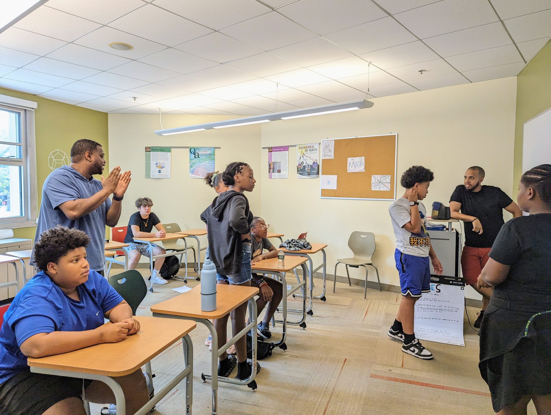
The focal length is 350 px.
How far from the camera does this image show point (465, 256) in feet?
11.9

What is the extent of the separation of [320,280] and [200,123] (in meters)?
3.38

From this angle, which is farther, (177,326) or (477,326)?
(477,326)

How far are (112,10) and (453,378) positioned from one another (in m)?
3.71

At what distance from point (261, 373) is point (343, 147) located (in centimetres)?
364

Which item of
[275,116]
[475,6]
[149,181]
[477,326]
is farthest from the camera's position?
[149,181]

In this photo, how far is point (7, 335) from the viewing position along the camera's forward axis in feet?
4.35

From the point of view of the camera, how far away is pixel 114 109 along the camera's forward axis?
19.8 feet

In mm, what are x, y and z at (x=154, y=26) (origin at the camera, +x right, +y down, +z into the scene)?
(-972, -1452, 2832)

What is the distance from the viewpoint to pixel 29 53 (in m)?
3.46

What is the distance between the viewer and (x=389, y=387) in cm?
250

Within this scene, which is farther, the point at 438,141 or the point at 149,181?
the point at 149,181

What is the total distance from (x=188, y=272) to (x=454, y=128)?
15.2 ft

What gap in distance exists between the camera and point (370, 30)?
2.86m

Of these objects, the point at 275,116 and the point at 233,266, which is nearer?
the point at 233,266

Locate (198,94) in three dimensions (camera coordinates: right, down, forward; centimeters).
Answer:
(-107, -157, 489)

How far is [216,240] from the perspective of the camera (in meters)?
2.54

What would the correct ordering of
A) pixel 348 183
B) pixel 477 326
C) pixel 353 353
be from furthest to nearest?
pixel 348 183, pixel 477 326, pixel 353 353

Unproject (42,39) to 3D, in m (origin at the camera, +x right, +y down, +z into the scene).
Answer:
(-2.05, -1.49, 3.11)

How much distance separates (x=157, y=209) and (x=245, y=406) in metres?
4.74

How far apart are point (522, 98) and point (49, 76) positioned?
5.35 meters

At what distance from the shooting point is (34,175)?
17.0 ft

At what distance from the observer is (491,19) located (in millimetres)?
2662
